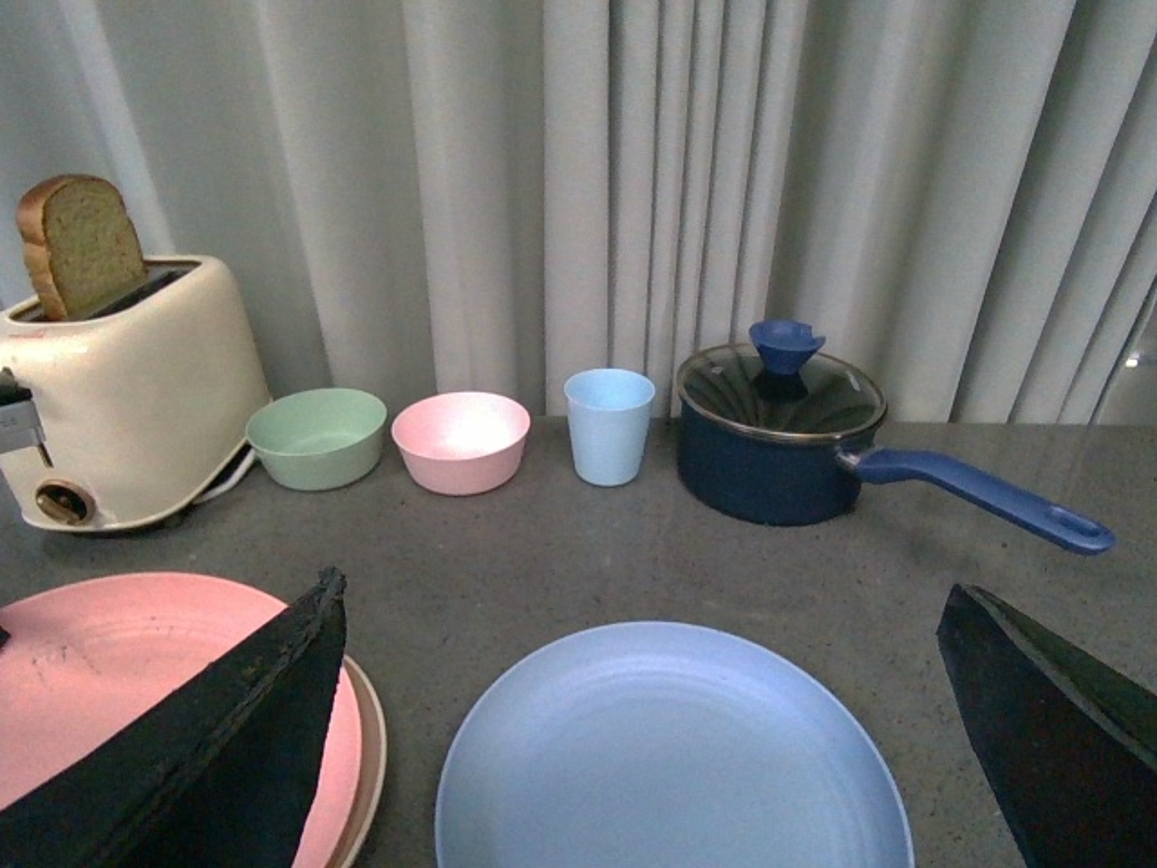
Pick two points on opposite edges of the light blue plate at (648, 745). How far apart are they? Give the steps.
True size ≈ 21.6 cm
Edge pixels: (452, 745), (874, 745)
Size in pixels = 874 - 452 = 422 px
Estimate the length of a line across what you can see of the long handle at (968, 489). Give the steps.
True size ≈ 16.7 cm
Edge pixels: (857, 452), (1114, 538)
Size in pixels = sqrt((1114 - 857)^2 + (538 - 452)^2) = 271 px
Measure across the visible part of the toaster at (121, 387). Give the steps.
True size ≈ 15.4 cm
Edge pixels: (98, 313), (162, 517)
Size in pixels = sqrt((162 - 98)^2 + (517 - 313)^2) = 214 px
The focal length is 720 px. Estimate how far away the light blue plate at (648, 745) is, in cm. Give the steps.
Distance = focal length * true size / size in pixels = 720 * 21.6 / 422 = 36.9 cm
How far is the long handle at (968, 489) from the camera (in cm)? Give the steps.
Distance = focal length * true size / size in pixels = 720 * 16.7 / 271 = 44.4 cm
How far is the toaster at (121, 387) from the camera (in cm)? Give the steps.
Distance = focal length * true size / size in pixels = 720 * 15.4 / 214 = 51.8 cm
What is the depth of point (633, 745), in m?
0.392
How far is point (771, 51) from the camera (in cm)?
54.4
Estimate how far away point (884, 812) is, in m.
0.343
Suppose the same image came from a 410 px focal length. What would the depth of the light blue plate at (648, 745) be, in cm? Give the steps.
Distance = focal length * true size / size in pixels = 410 * 21.6 / 422 = 21.0 cm
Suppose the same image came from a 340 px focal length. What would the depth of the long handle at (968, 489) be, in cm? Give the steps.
Distance = focal length * true size / size in pixels = 340 * 16.7 / 271 = 21.0 cm
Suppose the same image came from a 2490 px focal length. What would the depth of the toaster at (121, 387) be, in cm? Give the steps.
Distance = focal length * true size / size in pixels = 2490 * 15.4 / 214 = 179.2 cm
